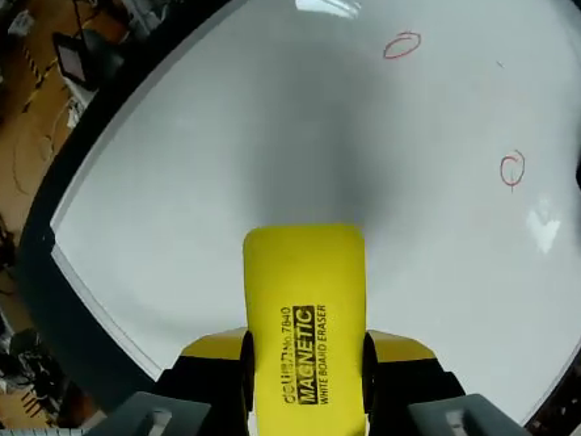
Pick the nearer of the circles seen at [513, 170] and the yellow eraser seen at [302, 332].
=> The yellow eraser
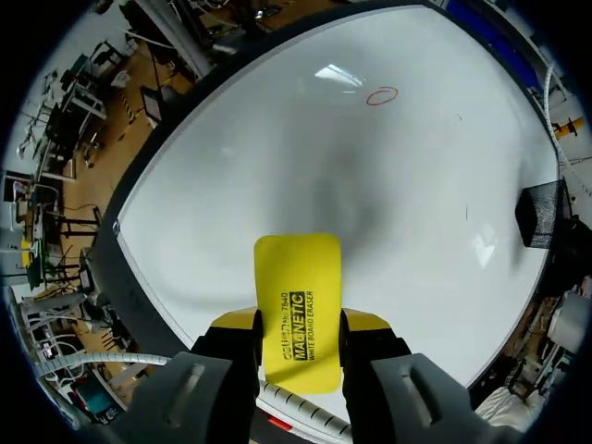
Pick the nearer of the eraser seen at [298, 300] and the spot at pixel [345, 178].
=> The eraser seen at [298, 300]
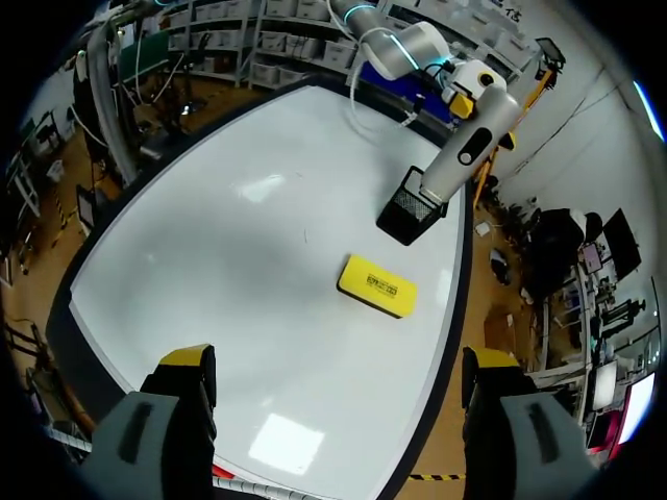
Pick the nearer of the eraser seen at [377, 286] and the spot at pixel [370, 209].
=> The eraser seen at [377, 286]
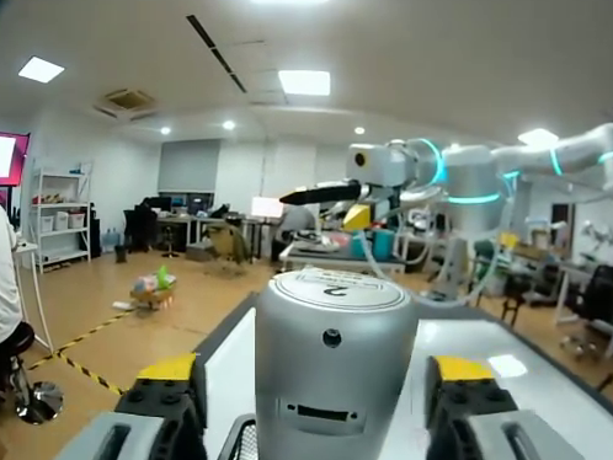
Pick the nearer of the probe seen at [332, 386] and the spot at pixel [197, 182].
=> The probe seen at [332, 386]
